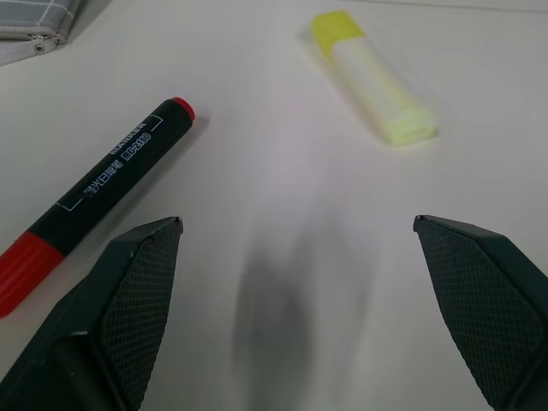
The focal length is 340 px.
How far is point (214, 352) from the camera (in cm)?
11.9
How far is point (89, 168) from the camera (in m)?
0.180
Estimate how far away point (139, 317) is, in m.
0.069
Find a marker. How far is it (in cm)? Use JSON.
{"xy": [94, 197], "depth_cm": 15.0}
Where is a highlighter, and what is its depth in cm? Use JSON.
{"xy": [372, 76], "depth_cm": 19.1}
